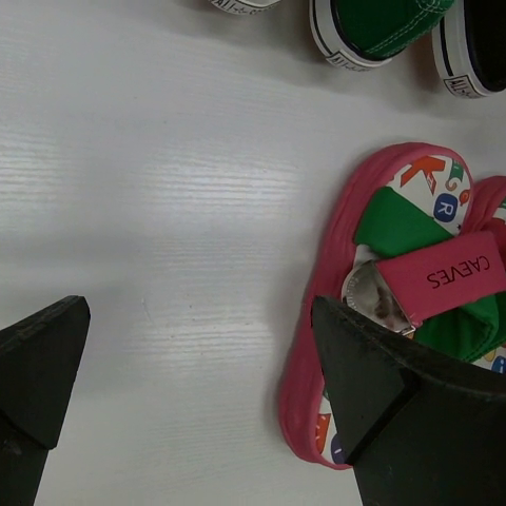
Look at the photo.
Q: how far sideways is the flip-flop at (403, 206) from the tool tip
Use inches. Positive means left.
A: -5.3
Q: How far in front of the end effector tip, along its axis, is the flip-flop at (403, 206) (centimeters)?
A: 12.1
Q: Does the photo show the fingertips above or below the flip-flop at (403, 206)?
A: below
